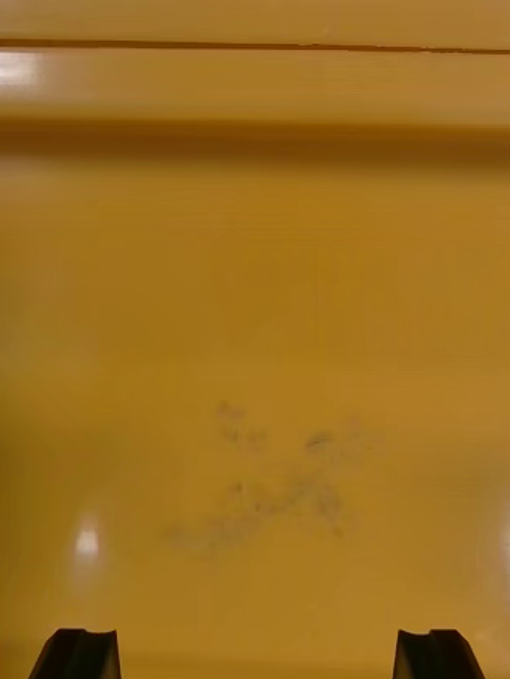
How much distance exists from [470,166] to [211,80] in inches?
4.00

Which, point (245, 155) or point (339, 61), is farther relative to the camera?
point (245, 155)

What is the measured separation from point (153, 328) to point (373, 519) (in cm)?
11.6

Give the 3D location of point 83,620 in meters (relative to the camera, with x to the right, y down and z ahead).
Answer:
(-0.077, 0.126, 0.273)

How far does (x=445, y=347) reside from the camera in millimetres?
222

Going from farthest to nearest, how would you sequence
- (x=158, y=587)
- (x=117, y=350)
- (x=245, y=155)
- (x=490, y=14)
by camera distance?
(x=158, y=587), (x=117, y=350), (x=245, y=155), (x=490, y=14)

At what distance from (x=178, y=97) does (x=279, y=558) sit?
188mm

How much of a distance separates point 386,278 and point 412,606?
0.473 feet

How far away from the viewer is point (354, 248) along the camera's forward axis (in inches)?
8.37

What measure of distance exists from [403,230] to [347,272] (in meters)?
0.024

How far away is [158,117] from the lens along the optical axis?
0.143 meters

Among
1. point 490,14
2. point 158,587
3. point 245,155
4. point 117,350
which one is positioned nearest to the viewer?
point 490,14

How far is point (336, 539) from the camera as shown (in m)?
0.251

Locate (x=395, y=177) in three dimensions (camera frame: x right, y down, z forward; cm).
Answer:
(4.6, -5.4, 20.4)

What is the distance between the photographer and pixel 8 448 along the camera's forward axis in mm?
246

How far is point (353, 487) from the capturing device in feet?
0.796

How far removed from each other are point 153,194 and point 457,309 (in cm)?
11.3

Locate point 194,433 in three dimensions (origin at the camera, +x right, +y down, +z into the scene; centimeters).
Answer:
(-2.4, 3.6, 23.9)

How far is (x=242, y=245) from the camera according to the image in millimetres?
215

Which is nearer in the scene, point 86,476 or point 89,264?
point 89,264

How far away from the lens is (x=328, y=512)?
247mm

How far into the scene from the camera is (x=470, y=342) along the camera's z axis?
0.724ft

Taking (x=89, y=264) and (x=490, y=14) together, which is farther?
(x=89, y=264)
